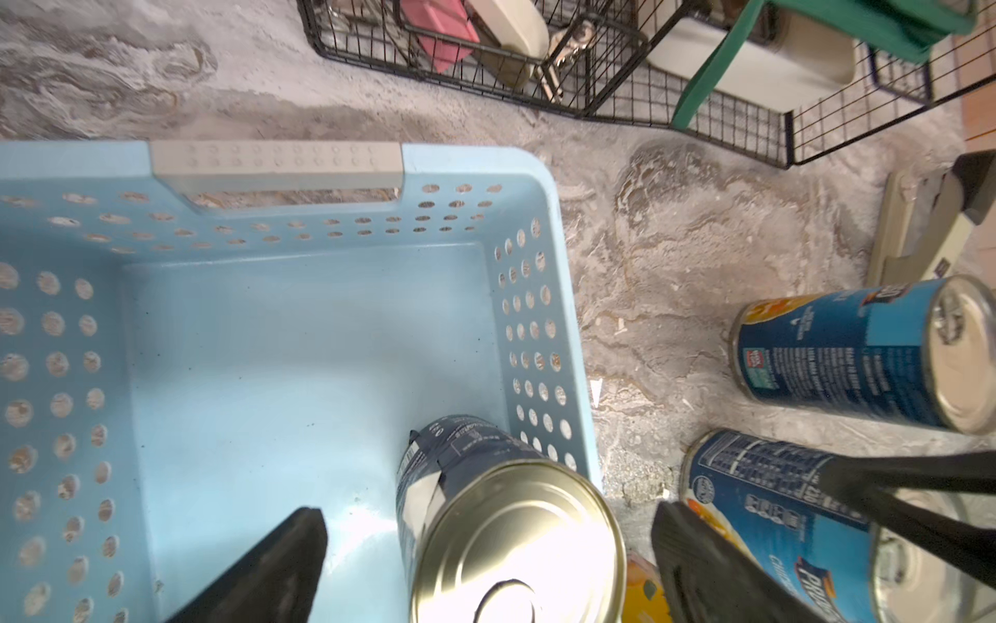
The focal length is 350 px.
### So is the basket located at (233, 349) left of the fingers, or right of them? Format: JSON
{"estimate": "left"}

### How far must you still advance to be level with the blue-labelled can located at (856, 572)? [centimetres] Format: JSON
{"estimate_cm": 3.3}

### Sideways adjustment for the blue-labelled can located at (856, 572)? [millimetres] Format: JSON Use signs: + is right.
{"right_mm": 173}

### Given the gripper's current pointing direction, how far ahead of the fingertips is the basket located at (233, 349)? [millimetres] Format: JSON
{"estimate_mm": 93}

